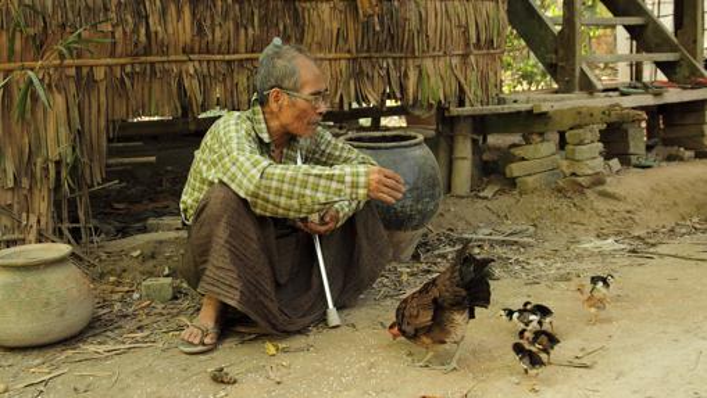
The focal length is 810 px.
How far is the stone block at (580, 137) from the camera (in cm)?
684.6
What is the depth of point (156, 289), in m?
4.625
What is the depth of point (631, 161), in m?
7.836
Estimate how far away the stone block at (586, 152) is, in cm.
687.1
